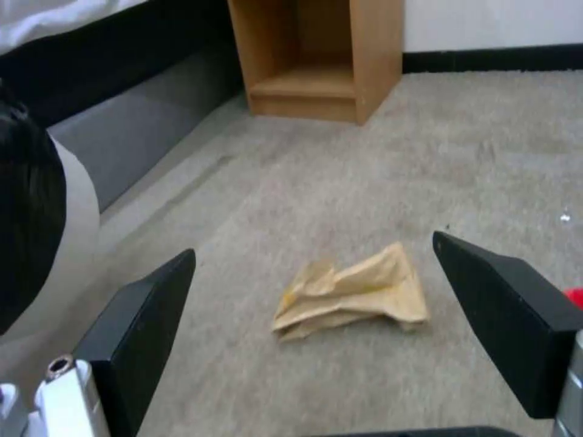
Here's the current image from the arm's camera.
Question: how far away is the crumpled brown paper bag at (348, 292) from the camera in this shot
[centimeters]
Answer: 36.9 centimeters

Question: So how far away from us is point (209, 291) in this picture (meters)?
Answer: 0.481 meters

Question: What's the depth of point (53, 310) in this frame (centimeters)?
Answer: 30.5 centimeters

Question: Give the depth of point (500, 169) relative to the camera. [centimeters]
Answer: 53.8 centimeters

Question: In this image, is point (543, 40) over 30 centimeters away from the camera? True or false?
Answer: true

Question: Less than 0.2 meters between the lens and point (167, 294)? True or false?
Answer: true

